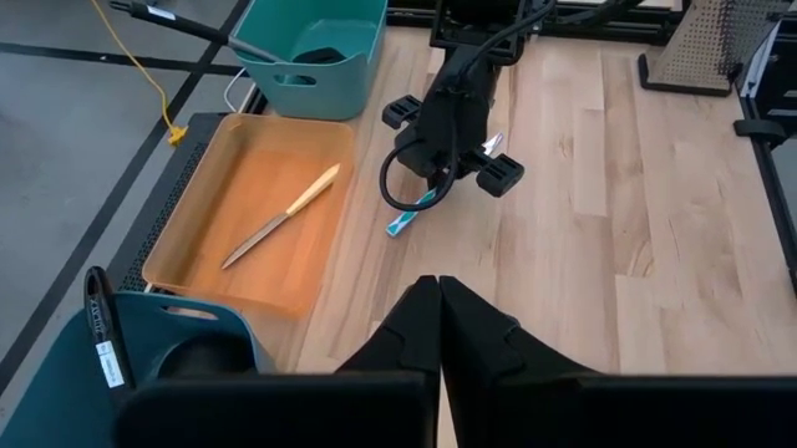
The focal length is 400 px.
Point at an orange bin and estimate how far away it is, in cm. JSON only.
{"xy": [269, 154], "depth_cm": 59.5}
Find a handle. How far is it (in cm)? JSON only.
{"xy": [325, 181], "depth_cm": 55.0}
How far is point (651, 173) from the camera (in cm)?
54.3
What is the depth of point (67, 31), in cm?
221.2
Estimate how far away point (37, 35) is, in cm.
220.8
